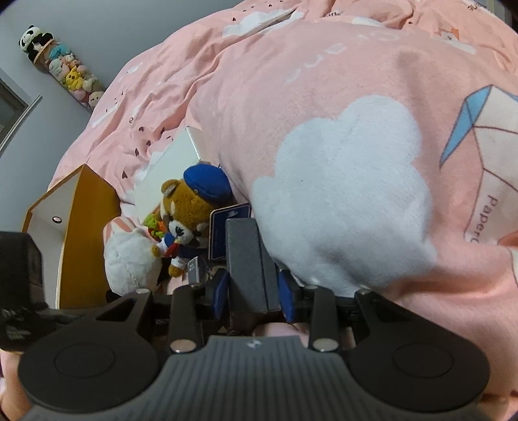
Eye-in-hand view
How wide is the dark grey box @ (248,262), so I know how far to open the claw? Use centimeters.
2.5 centimeters
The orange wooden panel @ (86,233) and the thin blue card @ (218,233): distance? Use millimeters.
237 millimeters
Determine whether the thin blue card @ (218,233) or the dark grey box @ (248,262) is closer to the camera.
the dark grey box
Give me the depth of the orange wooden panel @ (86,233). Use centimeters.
28.3 centimeters
